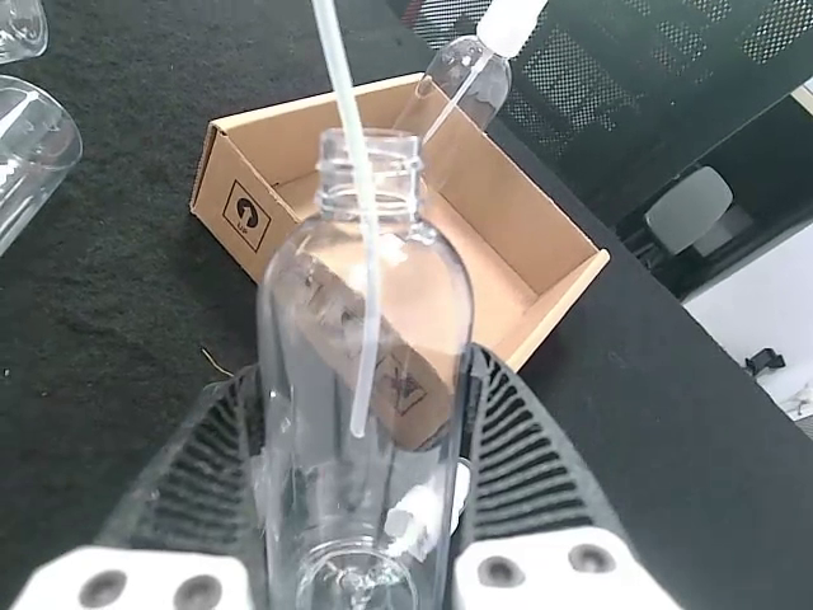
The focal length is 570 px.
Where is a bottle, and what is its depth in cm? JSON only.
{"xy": [351, 540], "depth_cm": 12.1}
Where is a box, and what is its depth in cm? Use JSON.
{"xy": [529, 259], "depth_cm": 33.7}
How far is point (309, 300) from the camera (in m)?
0.114
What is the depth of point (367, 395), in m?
0.116
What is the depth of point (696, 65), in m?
0.480
